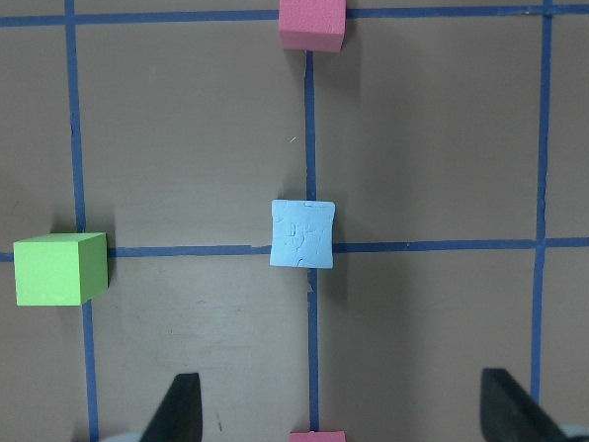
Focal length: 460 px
**What's the depth to the spot at pixel [466, 422], in centimetres? Digits only.**
50.0

**Where along the depth axis is the spot at pixel [368, 309], counting from the camera, in centimetres? Digits only.**
49.0

**Measure how far the spot at pixel [381, 107] and the spot at pixel [180, 116] are from each other. (Unit: centimetres) Digits only.**
20.8

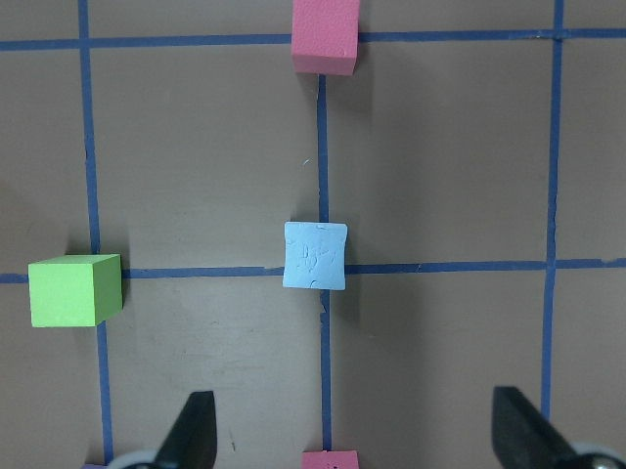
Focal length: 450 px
**What's the depth to the spot at pixel [467, 206], in centimetres? Digits only.**
47.9

**Where along the depth axis is the spot at pixel [122, 226], counting from the camera, in centimetres? Digits only.**
47.9

**Measure how far the spot at pixel [589, 342] and the spot at pixel [122, 226] are from each other. (Unit: centimetres) Digits only.**
51.6

